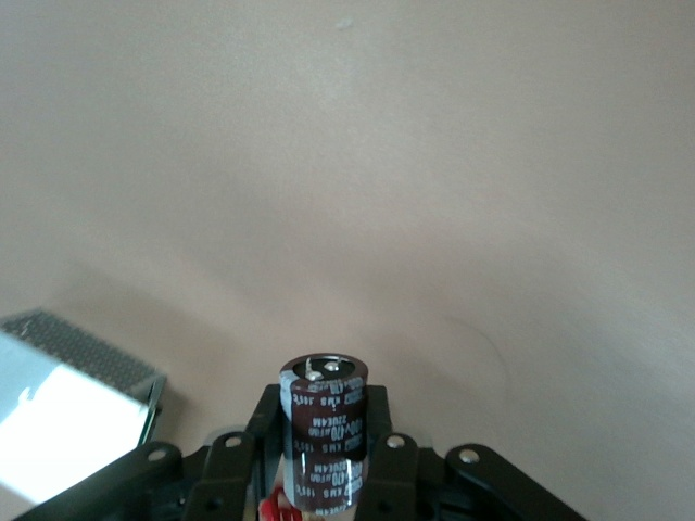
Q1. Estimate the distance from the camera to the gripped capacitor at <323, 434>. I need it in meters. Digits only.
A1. 0.132

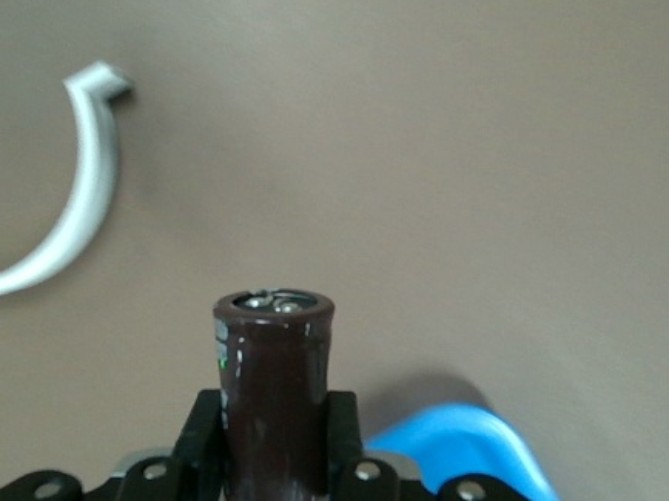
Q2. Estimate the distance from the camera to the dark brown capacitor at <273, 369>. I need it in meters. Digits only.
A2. 0.133

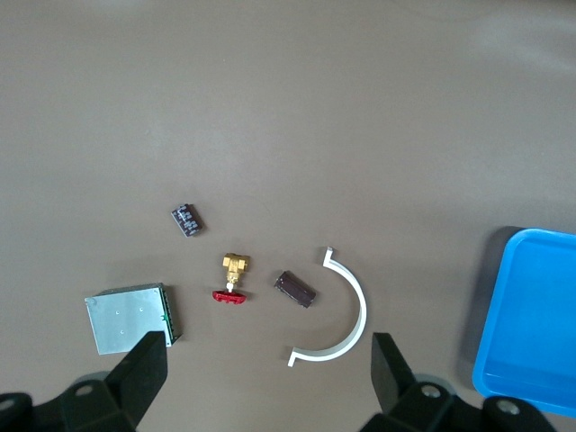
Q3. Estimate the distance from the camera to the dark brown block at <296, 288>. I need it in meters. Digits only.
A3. 0.534

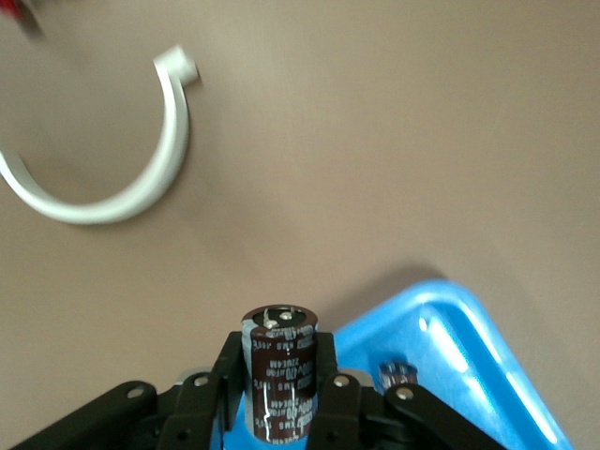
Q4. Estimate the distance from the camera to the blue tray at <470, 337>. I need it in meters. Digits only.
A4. 0.274

